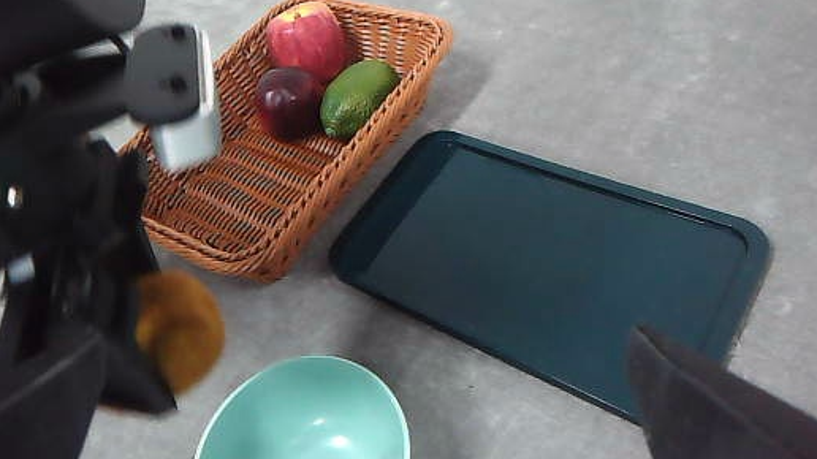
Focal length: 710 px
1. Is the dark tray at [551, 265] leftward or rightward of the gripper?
My answer: right.
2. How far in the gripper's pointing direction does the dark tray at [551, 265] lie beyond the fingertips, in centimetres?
About 32.9 centimetres.
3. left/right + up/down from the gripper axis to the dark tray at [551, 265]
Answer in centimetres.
You'd move 12.8 centimetres right and 15.9 centimetres down.
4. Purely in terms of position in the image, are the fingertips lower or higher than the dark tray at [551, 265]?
In the image, the fingertips appear lower than the dark tray at [551, 265].
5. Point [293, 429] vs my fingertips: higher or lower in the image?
In the image, point [293, 429] appears lower than the fingertips.
